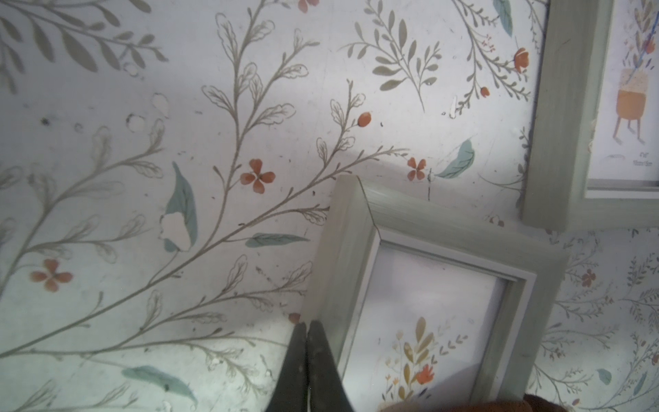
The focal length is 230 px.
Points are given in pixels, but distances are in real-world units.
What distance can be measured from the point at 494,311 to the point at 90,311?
19.7cm

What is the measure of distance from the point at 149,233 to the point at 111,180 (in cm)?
2.3

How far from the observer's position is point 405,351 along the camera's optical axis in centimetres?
12.2

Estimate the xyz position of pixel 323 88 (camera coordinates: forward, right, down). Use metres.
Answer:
(0.101, 0.004, -0.047)

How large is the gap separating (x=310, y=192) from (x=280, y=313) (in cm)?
5.6

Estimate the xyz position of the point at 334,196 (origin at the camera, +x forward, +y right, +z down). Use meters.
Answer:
(0.105, 0.009, -0.003)

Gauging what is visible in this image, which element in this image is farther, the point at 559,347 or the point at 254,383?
the point at 559,347

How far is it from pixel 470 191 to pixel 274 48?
0.122 metres

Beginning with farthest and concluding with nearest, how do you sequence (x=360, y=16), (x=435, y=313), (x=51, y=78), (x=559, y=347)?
1. (x=559, y=347)
2. (x=435, y=313)
3. (x=360, y=16)
4. (x=51, y=78)

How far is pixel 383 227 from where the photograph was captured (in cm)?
10.0

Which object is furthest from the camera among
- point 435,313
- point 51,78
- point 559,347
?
point 559,347

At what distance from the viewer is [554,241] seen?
0.492 feet

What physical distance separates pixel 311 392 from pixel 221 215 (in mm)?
67

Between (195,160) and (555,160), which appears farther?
(555,160)

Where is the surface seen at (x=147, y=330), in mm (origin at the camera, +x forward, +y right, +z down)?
(97, -70, 50)

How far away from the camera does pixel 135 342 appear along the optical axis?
9.7cm

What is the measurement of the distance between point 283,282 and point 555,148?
0.534 feet

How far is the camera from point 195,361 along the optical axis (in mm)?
105

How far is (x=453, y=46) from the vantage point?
113mm

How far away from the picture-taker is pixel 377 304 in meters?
0.114

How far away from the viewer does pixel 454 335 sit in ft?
0.418

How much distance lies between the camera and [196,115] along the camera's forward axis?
3.54 inches
